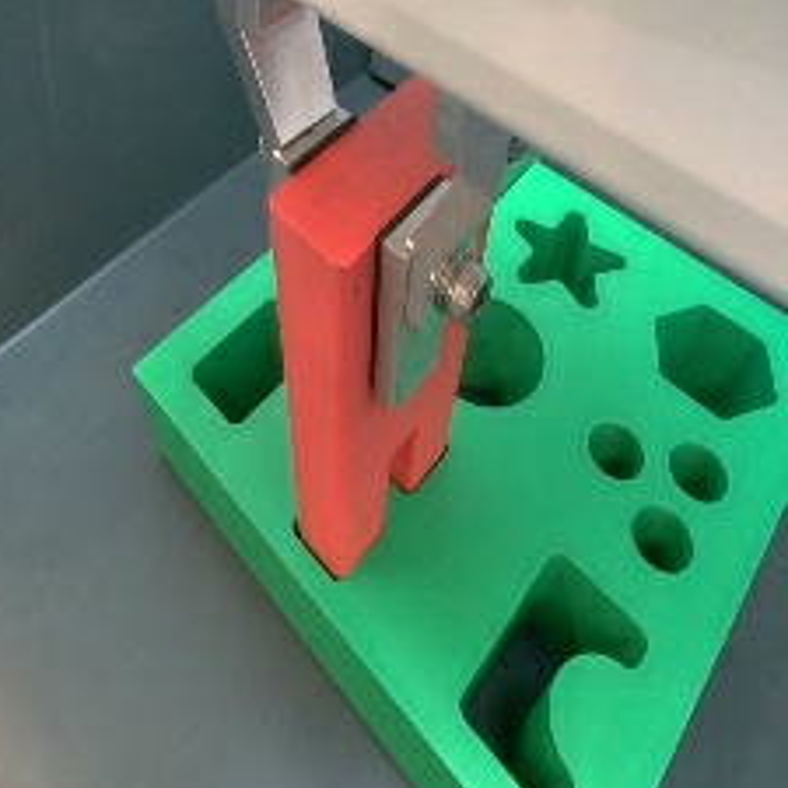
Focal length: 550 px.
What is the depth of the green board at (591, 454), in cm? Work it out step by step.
Real span ≈ 23.8 cm
Edges: (323, 659), (774, 315)
Apparent span = √((774 − 323)² + (659 − 315)²) = 567 px
Depth = focal length × real span / apparent span = 550 × 23.8 / 567 = 23.1 cm
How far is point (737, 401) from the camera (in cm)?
25.9
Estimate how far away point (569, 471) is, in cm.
21.7
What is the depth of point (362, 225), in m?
0.114
